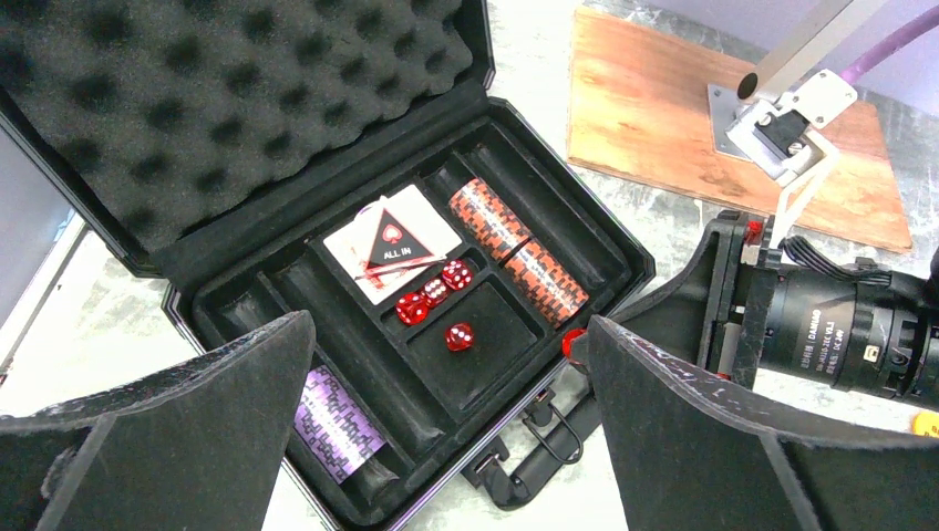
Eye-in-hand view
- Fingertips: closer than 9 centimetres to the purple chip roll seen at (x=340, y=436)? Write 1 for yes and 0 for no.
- 0
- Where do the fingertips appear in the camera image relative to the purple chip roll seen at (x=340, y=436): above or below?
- above
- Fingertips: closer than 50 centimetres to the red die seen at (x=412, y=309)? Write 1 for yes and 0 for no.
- 1
